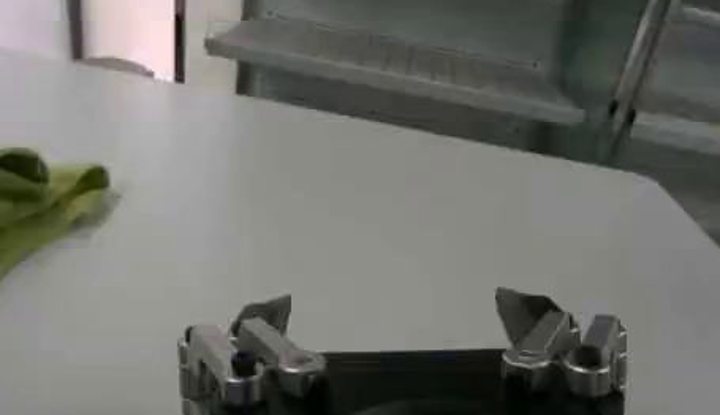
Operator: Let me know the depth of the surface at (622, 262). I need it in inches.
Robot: 18.4 inches
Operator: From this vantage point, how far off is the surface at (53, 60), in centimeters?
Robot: 71.1 centimeters
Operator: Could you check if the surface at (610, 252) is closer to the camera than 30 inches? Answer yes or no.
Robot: yes
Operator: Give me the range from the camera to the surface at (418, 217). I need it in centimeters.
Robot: 48.0 centimeters
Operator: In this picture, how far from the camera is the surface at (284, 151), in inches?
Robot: 22.3 inches
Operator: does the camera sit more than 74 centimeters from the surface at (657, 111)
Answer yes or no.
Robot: yes
